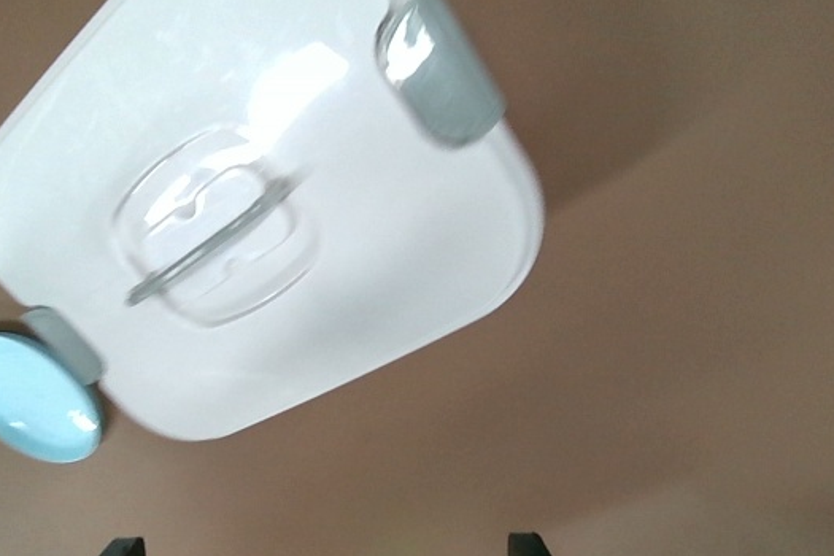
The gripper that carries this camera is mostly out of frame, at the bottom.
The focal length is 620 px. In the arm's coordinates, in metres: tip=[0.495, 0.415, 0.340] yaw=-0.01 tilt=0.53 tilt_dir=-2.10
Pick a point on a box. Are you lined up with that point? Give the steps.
Box: at (256, 196)
Spot straight below the gripper: (445, 247)
Gap right in the image: about -0.102 m
Gap up in the image: about 0.018 m
Image right, in the arm's axes = (cos(yaw), sin(yaw)) = (cos(-0.01), sin(-0.01)) = (1.000, -0.010)
Image up, in the arm's axes = (-sin(yaw), cos(yaw)) = (0.010, 1.000)
Move = gap right * image right + gap up * image up = -0.102 * (1.000, -0.010) + 0.018 * (0.010, 1.000) = (-0.102, 0.019) m
Target = tip + move = (0.495, 0.415) + (-0.102, 0.019) = (0.393, 0.434) m
Distance to move = sqrt((-0.102)^2 + 0.019^2) = 0.104 m
Lined up (within 0.02 m)? 0.104 >= 0.02, so no
